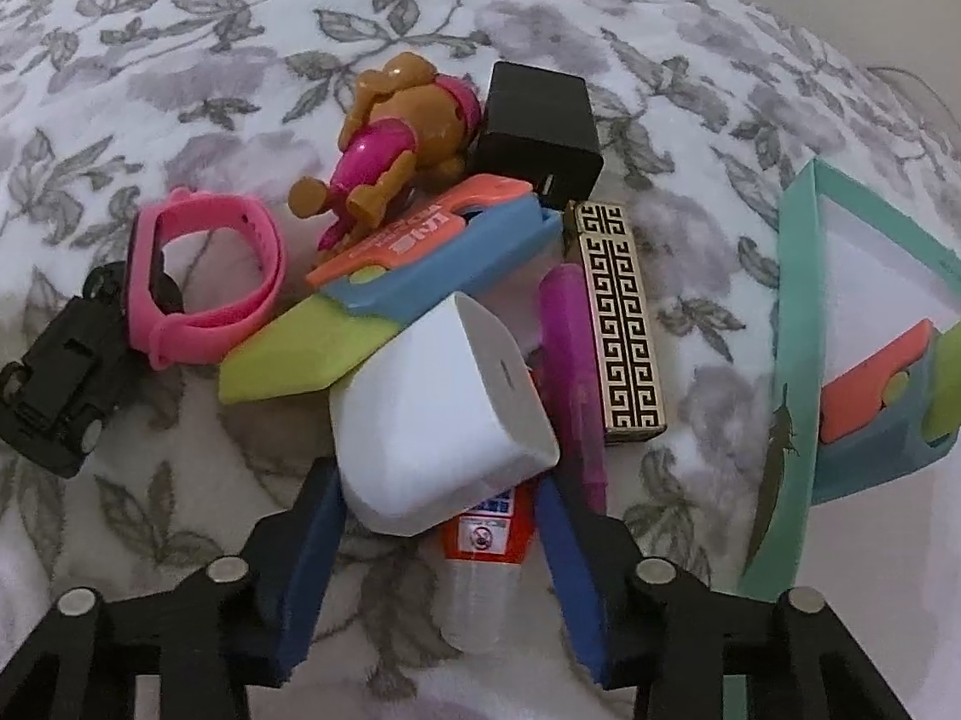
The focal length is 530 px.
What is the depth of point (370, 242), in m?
0.15
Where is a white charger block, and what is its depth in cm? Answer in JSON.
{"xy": [442, 423], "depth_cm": 10.1}
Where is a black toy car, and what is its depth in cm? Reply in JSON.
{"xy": [53, 403], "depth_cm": 11.1}
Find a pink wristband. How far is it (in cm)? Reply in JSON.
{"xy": [171, 337], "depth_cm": 12.5}
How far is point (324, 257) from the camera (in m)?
0.16
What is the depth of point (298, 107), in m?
0.20
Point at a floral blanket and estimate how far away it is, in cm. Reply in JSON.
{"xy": [138, 49], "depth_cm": 22.3}
